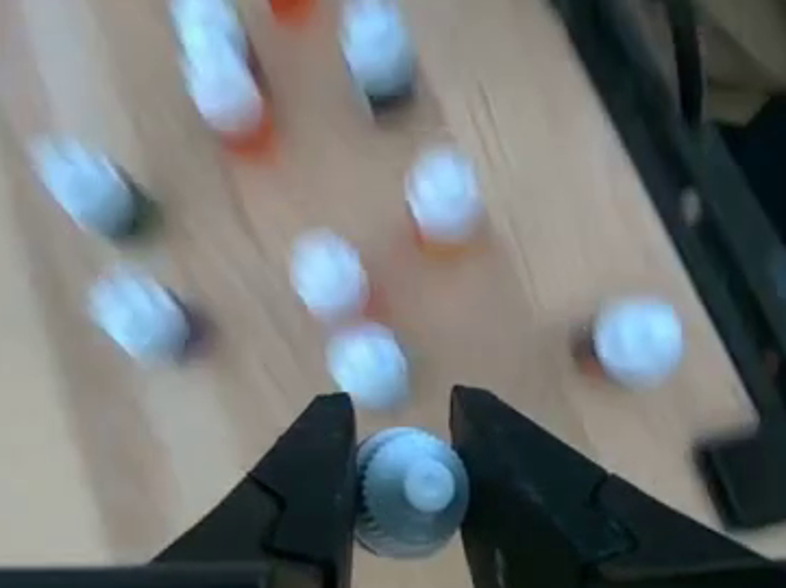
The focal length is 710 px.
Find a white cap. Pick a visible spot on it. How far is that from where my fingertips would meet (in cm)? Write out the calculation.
Where the fingertips would meet: at (395, 410), depth ≈ 11.0 cm
White cap: at (636, 343), depth ≈ 15.4 cm
Ahead = object depth - fingertip depth = 15.4 - 11.0 = 4.4 cm
Right of the fingertips ≈ 5.7 cm
Down from the fingertips ≈ -0.7 cm
Straight-line distance = √(ahead² + right² + down²) = √(4.4² + 5.7² + (-0.7)²) = 7.2 cm
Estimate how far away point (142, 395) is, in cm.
20.5
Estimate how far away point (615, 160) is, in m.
0.203
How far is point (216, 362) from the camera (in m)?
0.205
